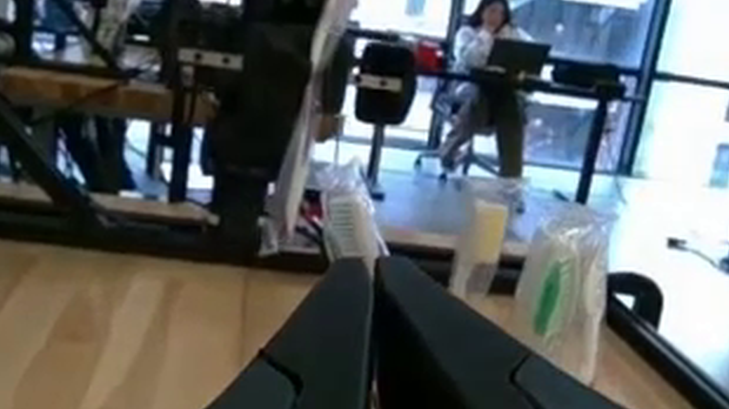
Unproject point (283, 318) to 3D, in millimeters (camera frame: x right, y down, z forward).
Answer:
(-70, 95, 646)

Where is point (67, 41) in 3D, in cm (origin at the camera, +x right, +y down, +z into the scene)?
(-81.1, -44.5, 200.4)

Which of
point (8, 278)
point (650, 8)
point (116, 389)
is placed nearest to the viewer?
point (116, 389)

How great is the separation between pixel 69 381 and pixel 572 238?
35.5 centimetres

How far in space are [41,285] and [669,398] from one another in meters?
0.513

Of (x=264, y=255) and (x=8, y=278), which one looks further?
(x=264, y=255)

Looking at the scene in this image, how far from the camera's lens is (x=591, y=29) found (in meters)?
4.621

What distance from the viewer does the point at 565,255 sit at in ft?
0.920

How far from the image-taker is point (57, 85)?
1.622 meters

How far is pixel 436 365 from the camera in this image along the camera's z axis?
7.6 centimetres

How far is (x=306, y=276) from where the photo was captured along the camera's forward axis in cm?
74.6

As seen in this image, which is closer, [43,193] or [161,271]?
[161,271]

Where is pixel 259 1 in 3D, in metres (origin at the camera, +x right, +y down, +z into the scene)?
(-0.087, -0.167, 0.614)

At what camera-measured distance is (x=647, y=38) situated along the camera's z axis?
15.306ft

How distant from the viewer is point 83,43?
195.2 cm

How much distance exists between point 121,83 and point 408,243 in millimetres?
1059

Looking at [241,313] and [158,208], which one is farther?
[158,208]

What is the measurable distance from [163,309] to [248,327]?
0.072 m

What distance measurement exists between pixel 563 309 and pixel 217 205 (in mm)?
508

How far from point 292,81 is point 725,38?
188.08 inches

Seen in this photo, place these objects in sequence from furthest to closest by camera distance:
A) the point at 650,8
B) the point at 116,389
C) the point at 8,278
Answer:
the point at 650,8
the point at 8,278
the point at 116,389

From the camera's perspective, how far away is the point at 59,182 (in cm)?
70.6

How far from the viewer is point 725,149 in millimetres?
4856
